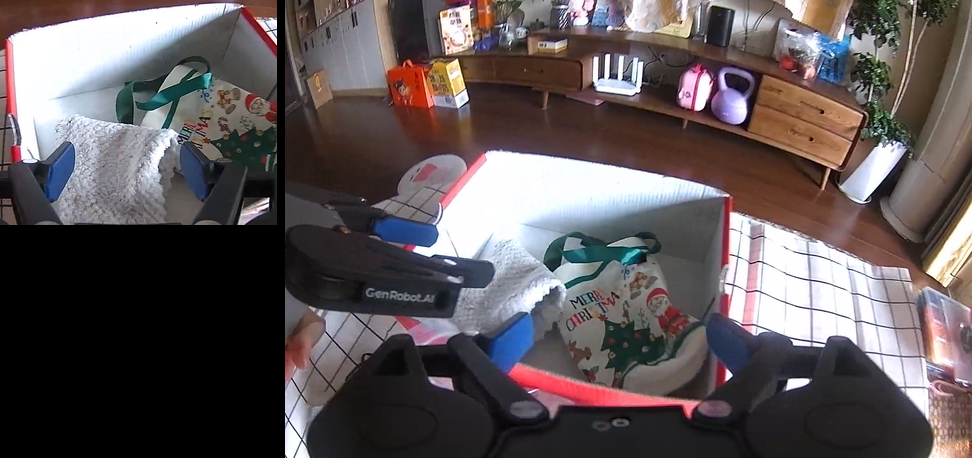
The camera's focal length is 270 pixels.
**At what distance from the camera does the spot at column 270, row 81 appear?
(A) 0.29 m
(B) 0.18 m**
A

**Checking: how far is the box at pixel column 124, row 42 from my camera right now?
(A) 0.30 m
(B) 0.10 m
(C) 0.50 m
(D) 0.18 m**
A

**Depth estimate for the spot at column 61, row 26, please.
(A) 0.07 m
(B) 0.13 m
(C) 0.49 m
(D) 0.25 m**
D

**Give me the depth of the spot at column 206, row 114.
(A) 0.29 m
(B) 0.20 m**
A

